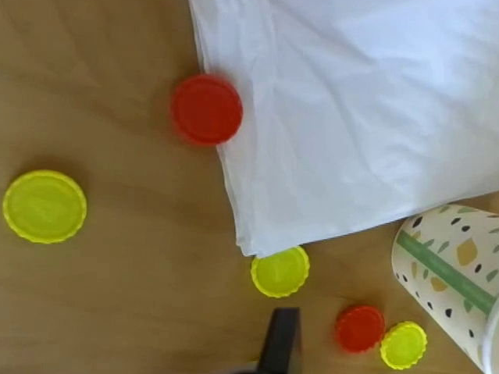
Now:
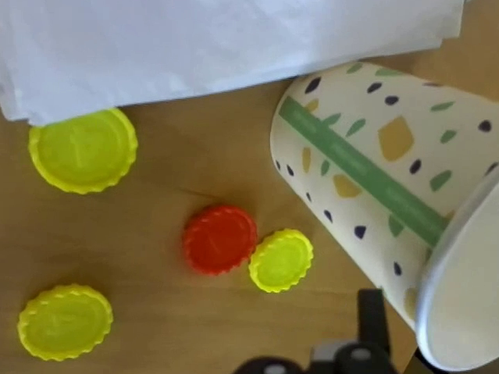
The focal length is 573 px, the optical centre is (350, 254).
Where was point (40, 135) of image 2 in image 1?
[257, 263]
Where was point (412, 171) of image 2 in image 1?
[476, 271]
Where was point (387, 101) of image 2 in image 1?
[463, 229]
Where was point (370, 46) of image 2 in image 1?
[452, 195]
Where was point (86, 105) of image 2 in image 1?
[284, 245]
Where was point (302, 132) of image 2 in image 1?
[411, 252]
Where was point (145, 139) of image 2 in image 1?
[314, 262]
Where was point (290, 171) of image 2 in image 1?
[405, 278]
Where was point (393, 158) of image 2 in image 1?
[465, 264]
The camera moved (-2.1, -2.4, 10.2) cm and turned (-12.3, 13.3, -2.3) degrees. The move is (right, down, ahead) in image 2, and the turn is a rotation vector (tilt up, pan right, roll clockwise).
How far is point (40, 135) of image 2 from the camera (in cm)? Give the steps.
In image 1: (257, 263)
Lens distortion: small
Without the rotation = (257, 263) rotated by (12.3, -13.3, 2.3) degrees = (111, 127)
Shift in x = 111 - 40 = 71 px
Pixels from centre = 111 - 350 = -239 px
Depth = (focal length · move right - pixels from centre · move ahead) / shift = (573 · (-2.1) - (-239) · 10.2) / 71 = (-1203.3 - (-2437.8)) / 71 = 1234.5 / 71 = 17.4 cm
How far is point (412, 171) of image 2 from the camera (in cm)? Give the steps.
In image 1: (476, 271)
Lens distortion: small
Without the rotation = (476, 271) rotated by (12.3, -13.3, 2.3) degrees = (343, 150)
Shift in x = 343 - 412 = -69 px
Pixels from centre = 343 - 350 = -7 px
Depth = (focal length · move right - pixels from centre · move ahead) / shift = (573 · (-2.1) - (-7) · 10.2) / (-69) = (-1203.3 - (-71.4)) / (-69) = -1131.9 / (-69) = 16.4 cm
